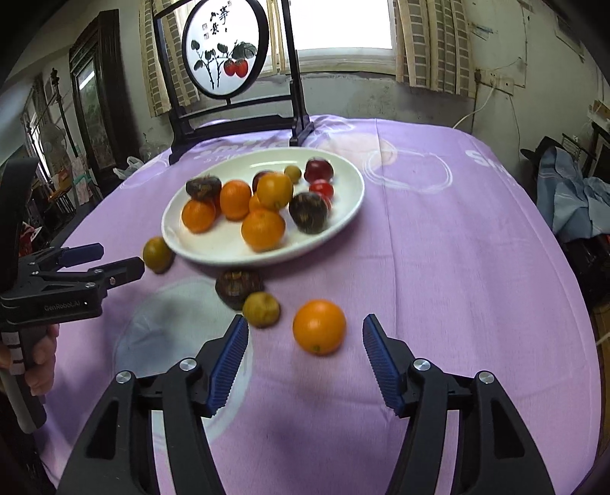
Out of the white plate at [221, 246] and the orange at [318, 325], the one further from the camera is the white plate.
The orange at [318, 325] is approximately 4 centimeters in width.
The distance from the camera to the dark brown fruit at [308, 208] is 22 centimeters.
